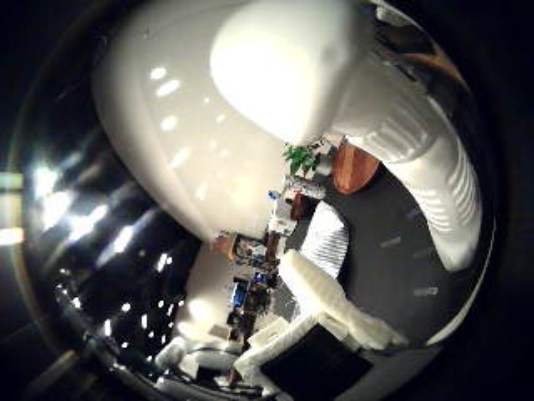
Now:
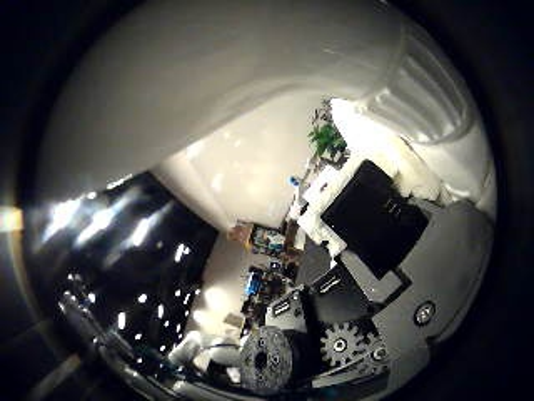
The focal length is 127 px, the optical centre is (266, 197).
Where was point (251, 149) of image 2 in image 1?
[233, 163]
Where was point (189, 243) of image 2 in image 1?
[172, 253]
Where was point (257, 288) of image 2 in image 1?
[242, 298]
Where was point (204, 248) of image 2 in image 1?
[187, 258]
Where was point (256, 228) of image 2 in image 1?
[239, 238]
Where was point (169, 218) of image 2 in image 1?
[151, 226]
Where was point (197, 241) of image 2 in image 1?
[180, 251]
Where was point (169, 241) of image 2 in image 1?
[151, 250]
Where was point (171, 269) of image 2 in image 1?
[153, 279]
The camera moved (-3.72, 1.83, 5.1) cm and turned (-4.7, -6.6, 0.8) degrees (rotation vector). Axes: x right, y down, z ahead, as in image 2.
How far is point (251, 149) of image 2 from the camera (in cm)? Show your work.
Match in image 1: (233, 163)
Lens distortion: small
Corrected for the turn = (233, 163) rotated by (4.7, 6.6, -0.8) degrees = (247, 153)
Shift in x = 247 − 251 = -4 px, too small to triangulate
Estimated depth ≈ 104.6 cm
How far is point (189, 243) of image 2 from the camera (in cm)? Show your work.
Match in image 1: (172, 253)
Lens distortion: too large to triangulate
Estimated depth ≈ 424.2 cm
